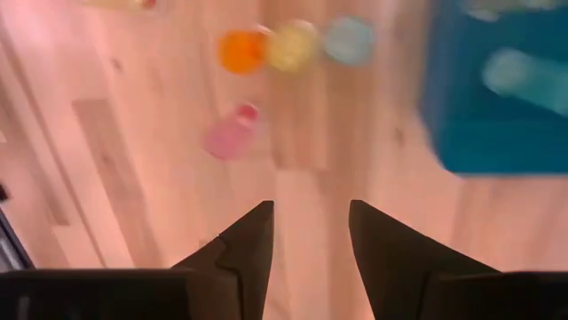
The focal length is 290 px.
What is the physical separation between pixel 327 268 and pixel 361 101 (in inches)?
6.74

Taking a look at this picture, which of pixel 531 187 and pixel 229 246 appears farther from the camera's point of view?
pixel 531 187

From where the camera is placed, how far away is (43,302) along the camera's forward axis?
0.036 meters

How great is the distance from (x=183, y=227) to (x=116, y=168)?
3.37 inches

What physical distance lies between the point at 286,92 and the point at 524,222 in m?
0.227

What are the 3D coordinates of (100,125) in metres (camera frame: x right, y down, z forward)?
(-0.166, -0.032, 0.257)

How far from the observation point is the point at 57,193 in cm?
30.0

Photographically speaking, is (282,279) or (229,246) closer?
(229,246)

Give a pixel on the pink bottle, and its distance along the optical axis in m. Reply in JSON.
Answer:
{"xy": [229, 133], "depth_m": 0.244}

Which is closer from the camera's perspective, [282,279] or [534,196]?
[534,196]

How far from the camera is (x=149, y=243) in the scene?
1.021ft

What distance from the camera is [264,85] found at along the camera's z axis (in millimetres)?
223

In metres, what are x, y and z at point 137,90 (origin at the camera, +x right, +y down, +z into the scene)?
(-0.123, -0.059, 0.238)

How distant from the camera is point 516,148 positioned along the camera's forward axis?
0.168 meters

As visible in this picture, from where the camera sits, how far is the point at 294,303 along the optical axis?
320mm

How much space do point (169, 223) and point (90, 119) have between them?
0.401 feet

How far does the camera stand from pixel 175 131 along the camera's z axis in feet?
0.819

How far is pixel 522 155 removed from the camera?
162mm
